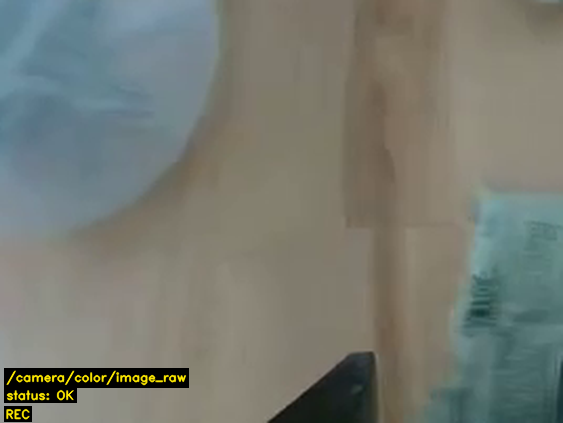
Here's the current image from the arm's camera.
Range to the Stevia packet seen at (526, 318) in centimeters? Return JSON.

{"estimate_cm": 11.5}

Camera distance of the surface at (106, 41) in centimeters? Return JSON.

{"estimate_cm": 16.2}

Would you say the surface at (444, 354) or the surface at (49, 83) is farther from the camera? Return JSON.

{"estimate": "surface at (49, 83)"}

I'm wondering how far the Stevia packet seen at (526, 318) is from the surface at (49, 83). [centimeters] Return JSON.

{"estimate_cm": 11.1}

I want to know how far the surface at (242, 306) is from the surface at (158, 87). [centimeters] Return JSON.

{"estimate_cm": 5.0}

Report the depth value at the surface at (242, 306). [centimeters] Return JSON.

{"estimate_cm": 14.2}

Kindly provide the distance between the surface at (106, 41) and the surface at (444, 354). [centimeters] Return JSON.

{"estimate_cm": 10.1}

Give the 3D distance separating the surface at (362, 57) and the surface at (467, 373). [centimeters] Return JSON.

{"estimate_cm": 7.1}

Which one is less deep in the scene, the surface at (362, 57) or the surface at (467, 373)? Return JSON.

{"estimate": "surface at (467, 373)"}

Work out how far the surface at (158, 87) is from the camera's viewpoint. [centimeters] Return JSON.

{"estimate_cm": 15.4}

